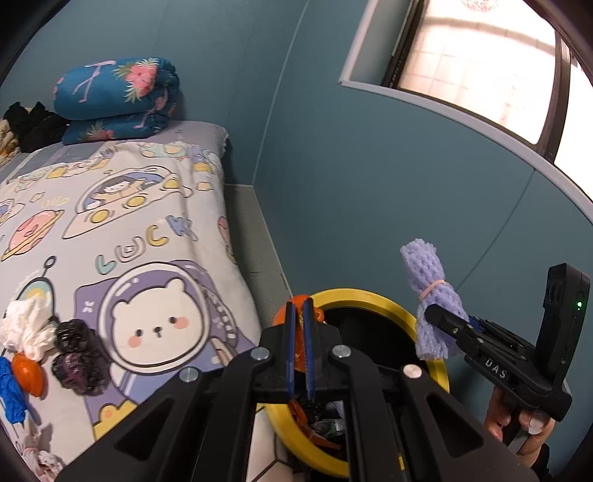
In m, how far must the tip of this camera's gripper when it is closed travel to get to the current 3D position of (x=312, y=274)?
0.72

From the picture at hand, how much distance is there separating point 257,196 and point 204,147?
0.75 m

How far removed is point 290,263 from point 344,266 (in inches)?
15.41

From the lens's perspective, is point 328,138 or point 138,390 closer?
point 138,390

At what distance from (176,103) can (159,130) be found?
13.91 inches

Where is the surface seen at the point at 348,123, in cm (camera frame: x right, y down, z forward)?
(16.2, -39.8, 61.4)

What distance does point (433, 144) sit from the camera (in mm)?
360

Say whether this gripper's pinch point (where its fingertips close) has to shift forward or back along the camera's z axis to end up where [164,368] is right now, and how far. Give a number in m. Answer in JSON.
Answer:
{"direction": "forward", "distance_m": 0.062}

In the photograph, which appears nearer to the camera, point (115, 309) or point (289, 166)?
point (115, 309)

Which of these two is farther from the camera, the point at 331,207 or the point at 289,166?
the point at 289,166

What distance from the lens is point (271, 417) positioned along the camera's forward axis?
0.593 feet

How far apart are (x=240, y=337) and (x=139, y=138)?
3.394 ft

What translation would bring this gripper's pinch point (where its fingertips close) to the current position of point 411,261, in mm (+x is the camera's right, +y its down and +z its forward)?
(116, -25, 78)

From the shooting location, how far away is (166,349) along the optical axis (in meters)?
0.21

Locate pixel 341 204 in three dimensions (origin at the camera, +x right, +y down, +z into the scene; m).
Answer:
(0.137, -0.143, 0.669)

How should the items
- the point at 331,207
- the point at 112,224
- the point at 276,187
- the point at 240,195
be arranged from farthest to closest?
the point at 240,195 → the point at 276,187 → the point at 331,207 → the point at 112,224

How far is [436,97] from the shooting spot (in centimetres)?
47.6

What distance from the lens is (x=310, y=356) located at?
0.247ft

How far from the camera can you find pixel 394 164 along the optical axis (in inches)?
18.44

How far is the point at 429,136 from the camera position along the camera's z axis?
36.7cm

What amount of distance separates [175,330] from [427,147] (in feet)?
1.76

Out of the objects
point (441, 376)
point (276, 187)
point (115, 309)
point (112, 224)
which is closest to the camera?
point (115, 309)

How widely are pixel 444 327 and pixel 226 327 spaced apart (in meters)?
0.27

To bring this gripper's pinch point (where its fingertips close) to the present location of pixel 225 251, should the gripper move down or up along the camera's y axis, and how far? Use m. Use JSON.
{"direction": "up", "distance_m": 0.035}

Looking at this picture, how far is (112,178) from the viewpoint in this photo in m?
0.43

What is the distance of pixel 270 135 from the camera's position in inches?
52.17

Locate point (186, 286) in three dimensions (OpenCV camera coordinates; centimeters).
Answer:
(-15.4, 4.9, 28.9)
